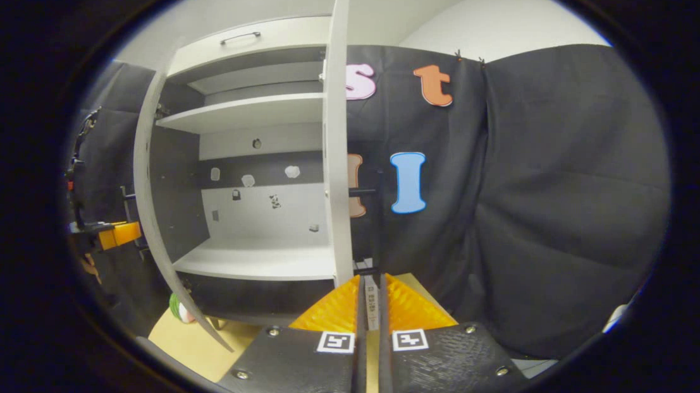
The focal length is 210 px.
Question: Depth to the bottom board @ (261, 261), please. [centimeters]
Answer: About 56.0 cm.

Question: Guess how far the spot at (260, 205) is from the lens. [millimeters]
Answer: About 688 mm.

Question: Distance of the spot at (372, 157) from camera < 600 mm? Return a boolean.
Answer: False

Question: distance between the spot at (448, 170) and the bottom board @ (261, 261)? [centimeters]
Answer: About 98.0 cm.

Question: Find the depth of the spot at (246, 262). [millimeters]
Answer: About 539 mm.

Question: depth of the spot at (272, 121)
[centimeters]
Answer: About 56.8 cm.

